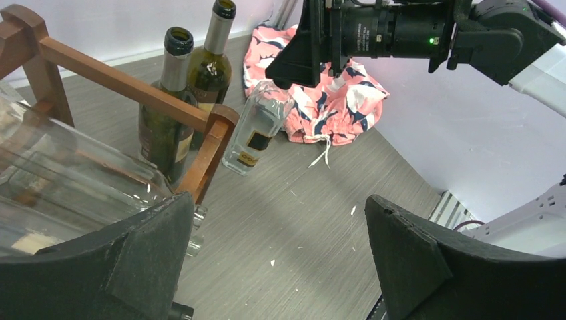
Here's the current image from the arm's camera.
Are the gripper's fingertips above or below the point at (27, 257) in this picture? above
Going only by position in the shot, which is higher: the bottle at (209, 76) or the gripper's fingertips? the bottle at (209, 76)
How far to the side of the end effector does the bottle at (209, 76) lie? left: 10.4 centimeters
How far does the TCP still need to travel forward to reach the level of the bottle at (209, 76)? 28.2 centimeters
